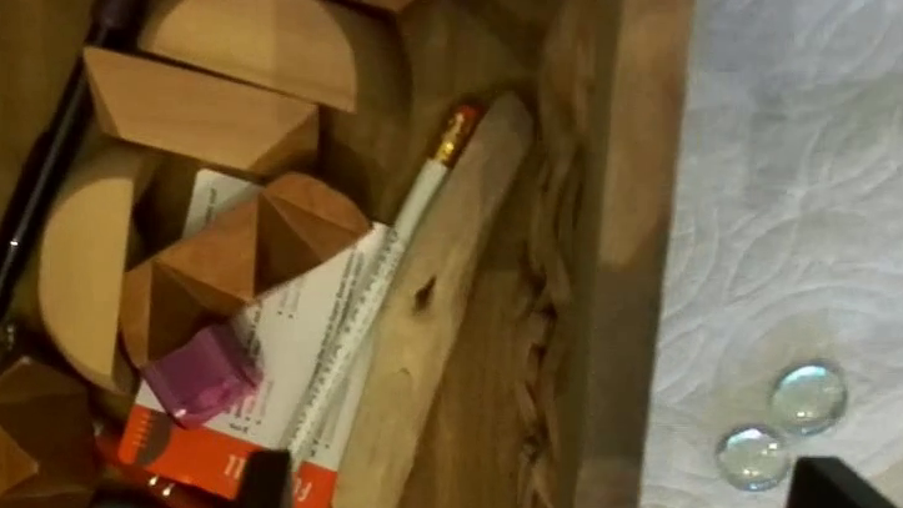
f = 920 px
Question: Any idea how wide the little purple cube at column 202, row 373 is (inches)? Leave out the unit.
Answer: 1.1

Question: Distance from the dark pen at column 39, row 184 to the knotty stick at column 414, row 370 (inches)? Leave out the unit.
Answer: 4.6

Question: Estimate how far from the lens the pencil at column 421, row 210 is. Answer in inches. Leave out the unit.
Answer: 9.7

